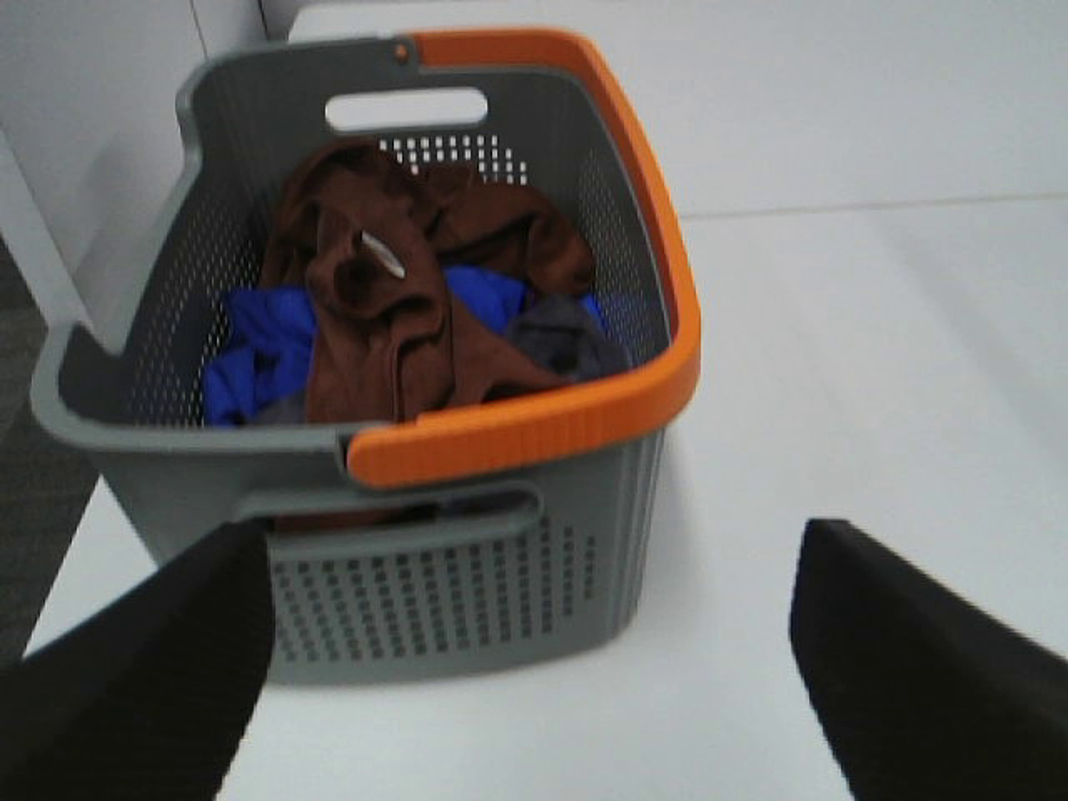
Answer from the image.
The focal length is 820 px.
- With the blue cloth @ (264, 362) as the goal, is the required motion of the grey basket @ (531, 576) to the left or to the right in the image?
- Left.
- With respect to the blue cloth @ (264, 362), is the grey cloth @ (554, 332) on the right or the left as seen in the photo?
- Right.
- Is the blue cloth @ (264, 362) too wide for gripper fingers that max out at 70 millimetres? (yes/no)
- No.
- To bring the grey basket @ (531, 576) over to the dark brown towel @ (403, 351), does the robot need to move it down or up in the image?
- Up.
